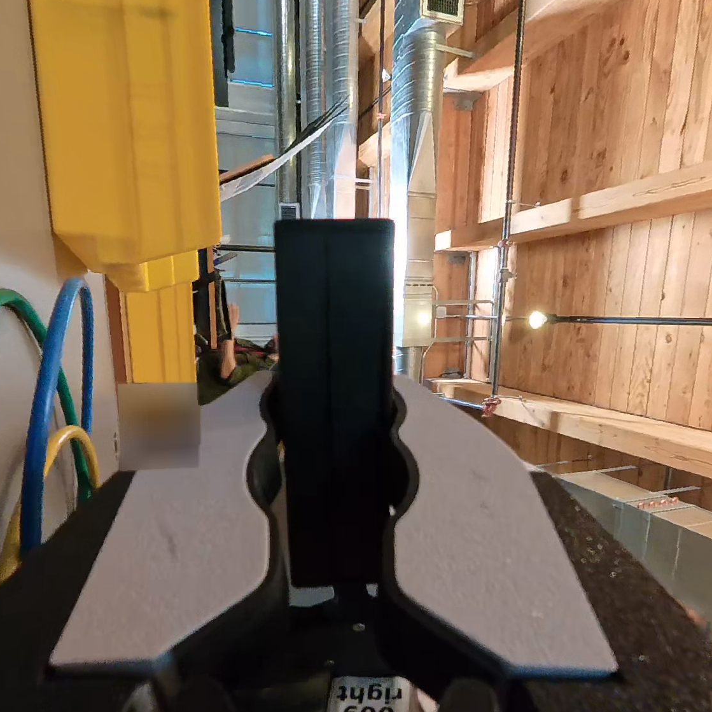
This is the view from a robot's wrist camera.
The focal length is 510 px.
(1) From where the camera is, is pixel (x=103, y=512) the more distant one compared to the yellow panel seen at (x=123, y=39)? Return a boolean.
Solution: false
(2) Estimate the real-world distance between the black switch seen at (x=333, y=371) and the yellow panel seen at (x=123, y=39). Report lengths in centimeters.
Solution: 32.9 cm
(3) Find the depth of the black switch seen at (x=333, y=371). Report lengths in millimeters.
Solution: 109 mm
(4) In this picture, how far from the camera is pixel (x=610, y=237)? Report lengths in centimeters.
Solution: 336.8 cm
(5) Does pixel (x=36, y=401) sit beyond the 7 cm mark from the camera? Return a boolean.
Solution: true
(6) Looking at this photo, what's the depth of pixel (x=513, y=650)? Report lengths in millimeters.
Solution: 60 mm
